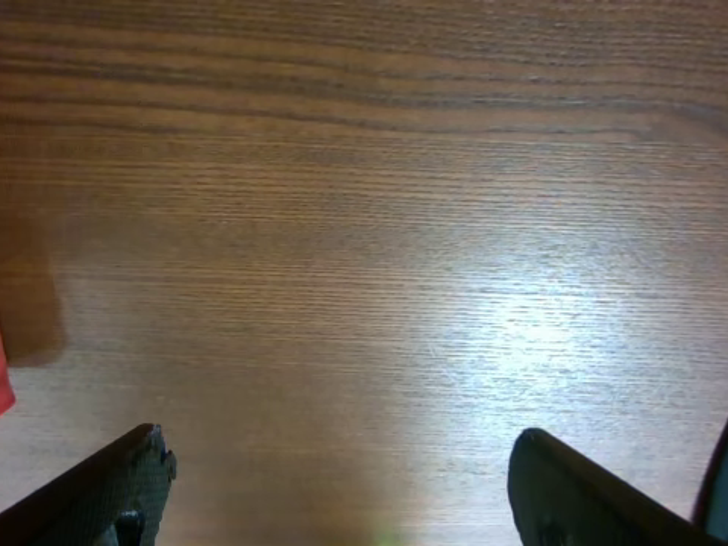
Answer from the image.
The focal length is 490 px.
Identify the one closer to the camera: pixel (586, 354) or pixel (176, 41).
pixel (176, 41)

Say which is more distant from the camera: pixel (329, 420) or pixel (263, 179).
pixel (329, 420)

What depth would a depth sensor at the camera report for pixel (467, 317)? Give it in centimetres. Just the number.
24.3

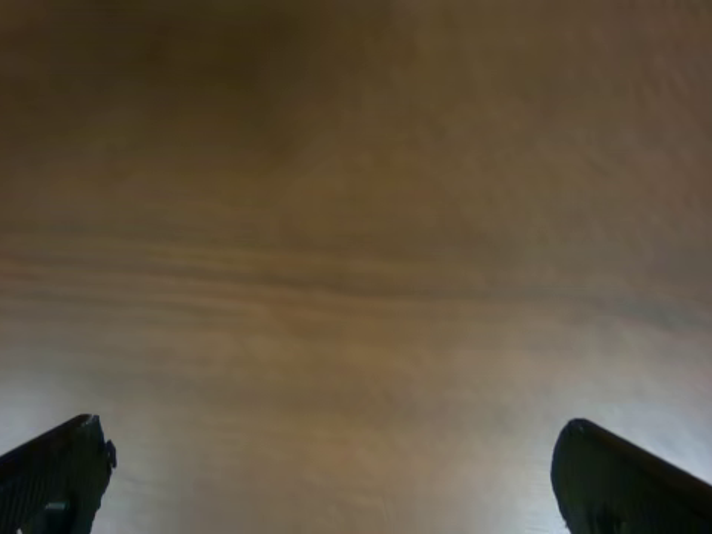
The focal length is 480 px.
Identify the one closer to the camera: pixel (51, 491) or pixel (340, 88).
pixel (51, 491)

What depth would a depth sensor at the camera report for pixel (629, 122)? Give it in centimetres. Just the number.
23.5

